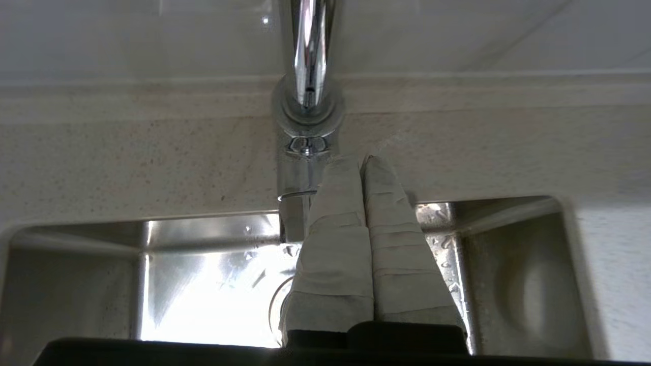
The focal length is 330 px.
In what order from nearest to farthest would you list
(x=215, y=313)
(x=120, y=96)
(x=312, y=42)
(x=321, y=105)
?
(x=312, y=42)
(x=321, y=105)
(x=120, y=96)
(x=215, y=313)

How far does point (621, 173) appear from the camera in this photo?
320 mm

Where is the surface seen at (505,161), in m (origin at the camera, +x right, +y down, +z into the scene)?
(0.172, -0.022, 0.315)

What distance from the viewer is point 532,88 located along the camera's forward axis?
0.291m

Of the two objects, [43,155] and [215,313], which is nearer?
[43,155]

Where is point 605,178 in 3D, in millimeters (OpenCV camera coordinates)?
(273, -5, 318)

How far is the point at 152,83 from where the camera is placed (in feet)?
0.844

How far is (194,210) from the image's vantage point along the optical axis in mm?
285

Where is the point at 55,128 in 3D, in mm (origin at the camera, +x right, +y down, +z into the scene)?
(-241, -49, 288)

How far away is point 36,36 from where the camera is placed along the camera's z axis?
0.208 meters

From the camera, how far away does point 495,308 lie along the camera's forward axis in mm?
432

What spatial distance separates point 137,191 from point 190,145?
0.196 ft

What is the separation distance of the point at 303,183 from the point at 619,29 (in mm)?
255

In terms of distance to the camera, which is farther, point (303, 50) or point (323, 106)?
point (323, 106)

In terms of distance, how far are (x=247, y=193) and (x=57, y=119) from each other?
0.177 m

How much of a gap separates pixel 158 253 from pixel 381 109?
1.238ft

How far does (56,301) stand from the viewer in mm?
316

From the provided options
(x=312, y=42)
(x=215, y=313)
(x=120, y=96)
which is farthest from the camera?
(x=215, y=313)

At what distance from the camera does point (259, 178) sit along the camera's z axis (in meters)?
0.295

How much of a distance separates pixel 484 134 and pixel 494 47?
9.4 centimetres

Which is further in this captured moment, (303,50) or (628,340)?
(628,340)

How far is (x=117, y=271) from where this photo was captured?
41.9 centimetres

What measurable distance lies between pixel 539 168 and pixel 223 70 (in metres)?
0.301
